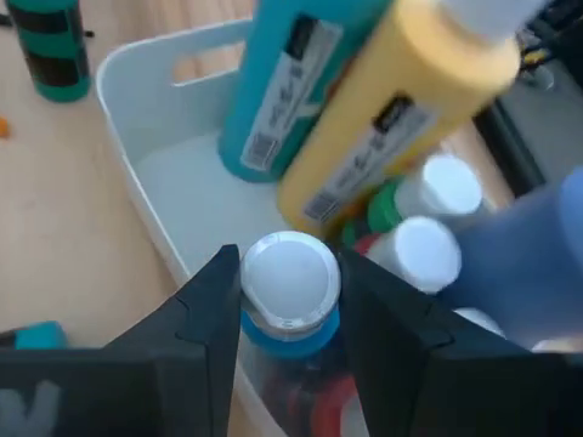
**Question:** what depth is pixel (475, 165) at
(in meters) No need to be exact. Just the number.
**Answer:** 0.32

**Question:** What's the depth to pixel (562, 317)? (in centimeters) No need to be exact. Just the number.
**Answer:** 13

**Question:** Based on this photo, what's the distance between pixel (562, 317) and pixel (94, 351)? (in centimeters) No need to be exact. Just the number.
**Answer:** 14

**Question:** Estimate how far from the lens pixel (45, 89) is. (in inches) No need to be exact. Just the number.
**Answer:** 9

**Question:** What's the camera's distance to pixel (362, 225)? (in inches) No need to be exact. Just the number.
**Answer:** 8

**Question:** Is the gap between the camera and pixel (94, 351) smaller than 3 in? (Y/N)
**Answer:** Y

